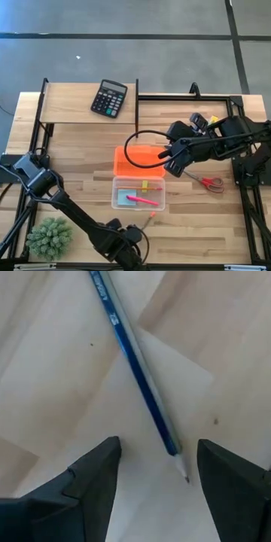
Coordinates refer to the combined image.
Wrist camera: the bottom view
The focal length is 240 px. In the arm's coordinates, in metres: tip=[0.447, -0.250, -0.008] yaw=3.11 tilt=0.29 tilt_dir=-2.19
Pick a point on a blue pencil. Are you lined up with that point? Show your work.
Blue pencil: pixel (137, 375)
Going straight down, the gripper lands at: (160, 450)
Gap right in the picture ~ -0.011 m
Gap up in the picture ~ 0.035 m
Picture right, in the arm's axes = (cos(yaw), sin(yaw)) = (cos(3.11), sin(3.11)) = (-1.000, 0.032)
Picture up, in the arm's axes = (-sin(yaw), cos(yaw)) = (-0.032, -1.000)
Move = gap right * picture right + gap up * picture up = -0.011 * (-1.000, 0.032) + 0.035 * (-0.032, -1.000) = (0.010, -0.035) m
New position = tip + move = (0.447, -0.250) + (0.010, -0.035) = (0.457, -0.285) m
Length of the move = sqrt(0.010**2 + (-0.035)**2) = 0.036 m
Lined up (within 0.02 m)? 0.036 >= 0.02, so no
